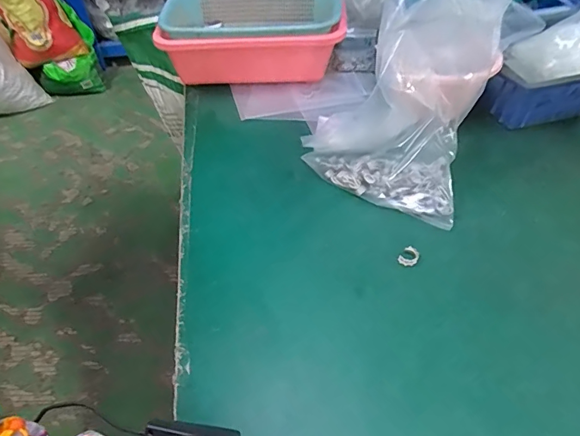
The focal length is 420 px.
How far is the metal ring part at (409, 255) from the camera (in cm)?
48.0
